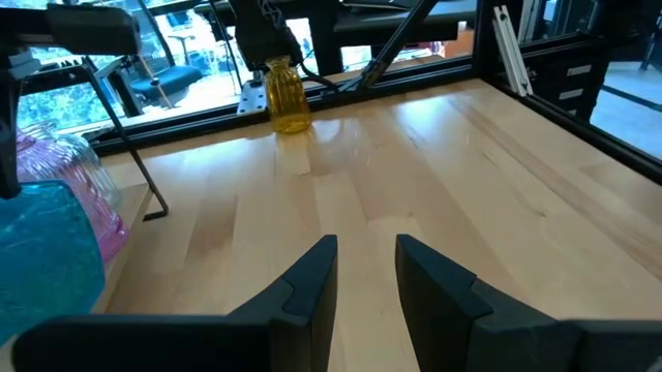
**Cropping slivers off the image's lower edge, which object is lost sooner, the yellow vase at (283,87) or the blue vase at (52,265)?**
the blue vase

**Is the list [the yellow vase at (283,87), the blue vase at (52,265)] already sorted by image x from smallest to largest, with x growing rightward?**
no

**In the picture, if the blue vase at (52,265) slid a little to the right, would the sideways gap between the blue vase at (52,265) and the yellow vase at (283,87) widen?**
no

